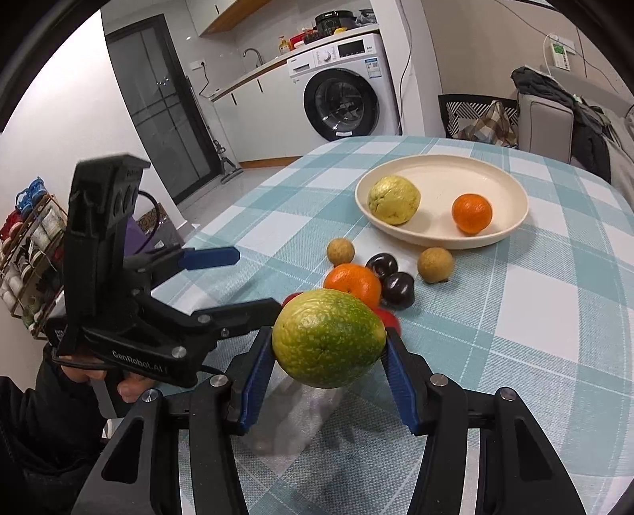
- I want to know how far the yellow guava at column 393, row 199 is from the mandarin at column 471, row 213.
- 7.2 cm
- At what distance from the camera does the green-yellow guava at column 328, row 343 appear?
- 9.0 cm
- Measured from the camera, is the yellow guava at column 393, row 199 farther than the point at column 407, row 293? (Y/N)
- Y
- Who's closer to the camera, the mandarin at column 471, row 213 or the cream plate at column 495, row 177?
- the mandarin
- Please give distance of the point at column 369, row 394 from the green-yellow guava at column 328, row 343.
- 6.9 cm
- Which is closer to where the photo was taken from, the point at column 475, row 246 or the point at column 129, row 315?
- the point at column 129, row 315
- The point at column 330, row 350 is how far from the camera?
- 8.9 cm
